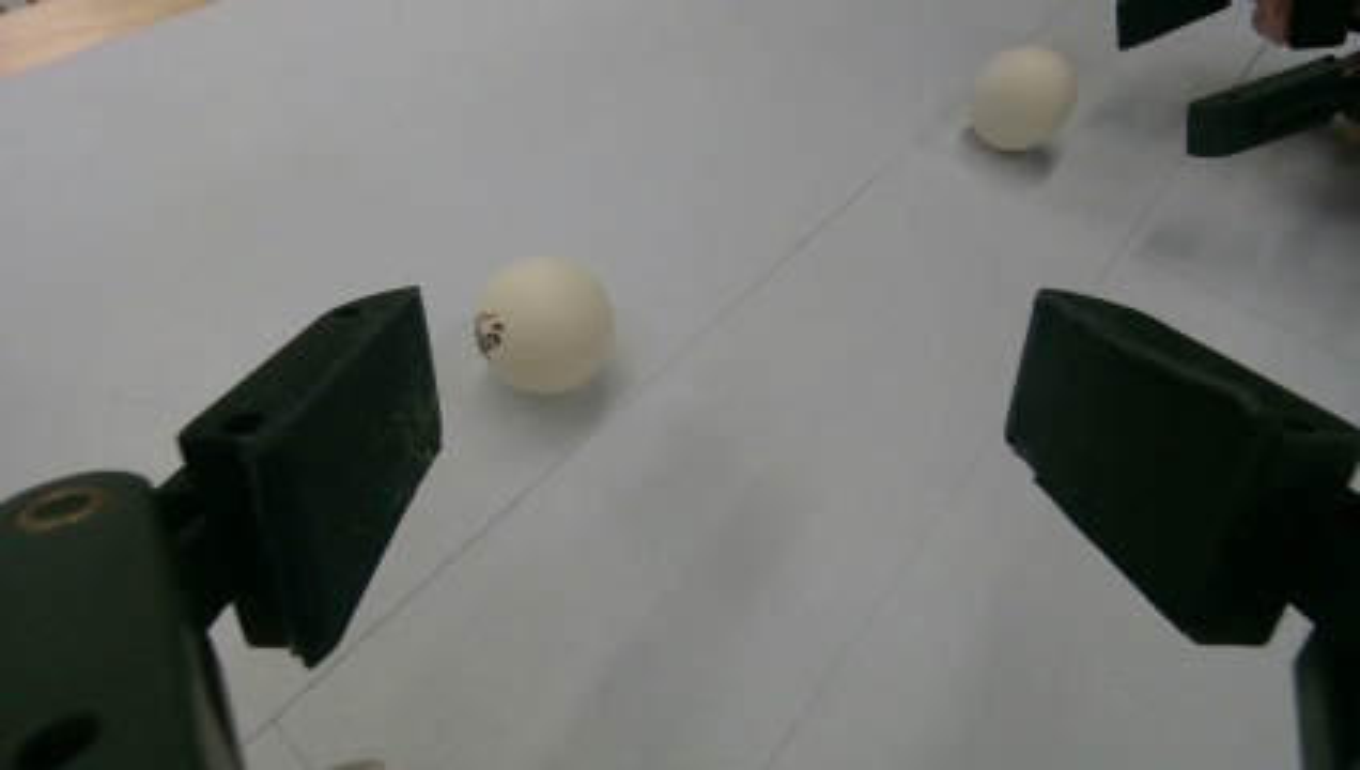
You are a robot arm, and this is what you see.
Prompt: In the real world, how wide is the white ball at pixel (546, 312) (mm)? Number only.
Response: 37

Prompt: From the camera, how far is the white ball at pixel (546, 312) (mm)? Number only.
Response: 188

